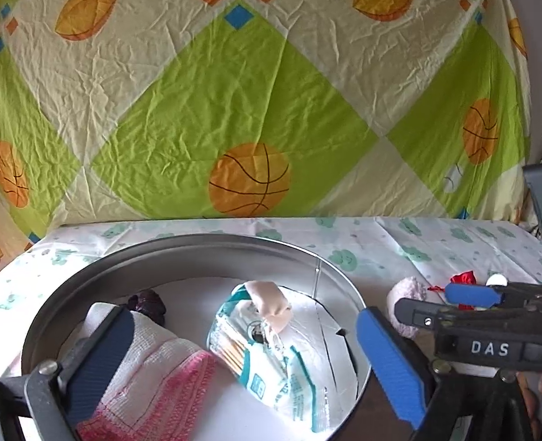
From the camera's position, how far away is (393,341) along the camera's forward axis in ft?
0.273

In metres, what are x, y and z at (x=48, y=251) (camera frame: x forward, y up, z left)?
(0.382, -0.054, 0.410)

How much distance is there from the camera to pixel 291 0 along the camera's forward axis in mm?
354

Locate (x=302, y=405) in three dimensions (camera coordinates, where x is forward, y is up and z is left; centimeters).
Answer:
(13.9, -11.2, -2.2)

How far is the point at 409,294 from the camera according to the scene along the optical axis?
20.2 cm

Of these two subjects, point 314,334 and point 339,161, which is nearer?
point 314,334

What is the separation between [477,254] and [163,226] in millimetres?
593

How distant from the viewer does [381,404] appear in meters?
0.166

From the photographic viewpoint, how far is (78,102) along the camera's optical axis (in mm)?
377

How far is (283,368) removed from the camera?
152 mm

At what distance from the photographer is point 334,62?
403 millimetres

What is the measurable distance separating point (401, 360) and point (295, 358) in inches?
3.87

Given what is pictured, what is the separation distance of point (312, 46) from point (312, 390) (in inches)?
18.44

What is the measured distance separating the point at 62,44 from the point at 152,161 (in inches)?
12.66

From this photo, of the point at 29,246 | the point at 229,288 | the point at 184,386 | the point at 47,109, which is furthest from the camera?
the point at 29,246

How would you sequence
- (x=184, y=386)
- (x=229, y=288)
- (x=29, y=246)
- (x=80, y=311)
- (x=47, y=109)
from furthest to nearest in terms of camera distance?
(x=29, y=246) → (x=47, y=109) → (x=229, y=288) → (x=80, y=311) → (x=184, y=386)

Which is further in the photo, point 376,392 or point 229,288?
point 229,288

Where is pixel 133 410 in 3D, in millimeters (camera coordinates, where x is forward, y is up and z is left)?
(129, -124, 87)

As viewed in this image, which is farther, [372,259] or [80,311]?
[372,259]

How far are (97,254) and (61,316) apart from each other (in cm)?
22.6

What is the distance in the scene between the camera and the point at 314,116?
438 mm

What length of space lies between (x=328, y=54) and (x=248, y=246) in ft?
1.147

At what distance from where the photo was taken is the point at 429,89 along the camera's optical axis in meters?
0.430
